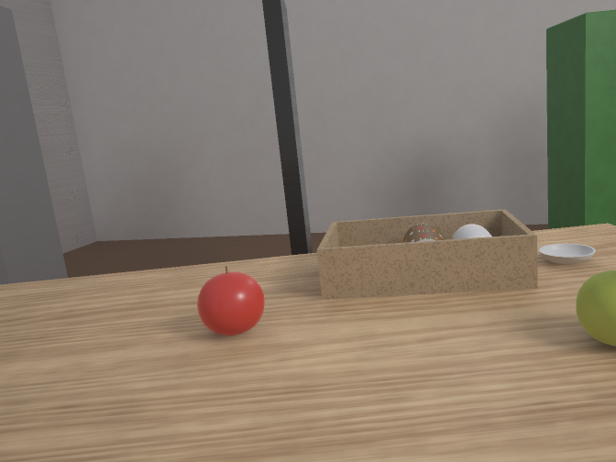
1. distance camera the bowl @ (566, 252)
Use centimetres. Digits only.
82.7
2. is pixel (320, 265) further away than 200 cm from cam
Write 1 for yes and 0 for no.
0
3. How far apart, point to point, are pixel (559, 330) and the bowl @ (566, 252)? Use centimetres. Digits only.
30.4
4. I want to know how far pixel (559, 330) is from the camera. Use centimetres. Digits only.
56.8
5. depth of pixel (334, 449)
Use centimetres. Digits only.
40.9
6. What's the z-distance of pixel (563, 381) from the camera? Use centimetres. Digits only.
46.5
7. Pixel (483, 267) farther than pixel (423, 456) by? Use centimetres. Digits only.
32.1
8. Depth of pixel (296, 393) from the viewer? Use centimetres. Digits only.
50.0
